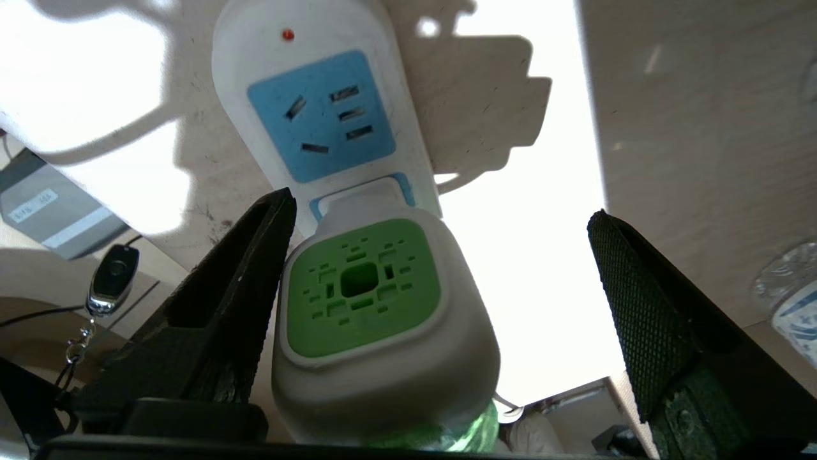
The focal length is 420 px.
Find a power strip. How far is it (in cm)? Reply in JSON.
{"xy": [307, 66], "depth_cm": 11.3}
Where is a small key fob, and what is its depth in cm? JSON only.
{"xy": [115, 273], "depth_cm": 34.7}
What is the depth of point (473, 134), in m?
0.17
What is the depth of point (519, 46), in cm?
14.7
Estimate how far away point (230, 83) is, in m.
0.12
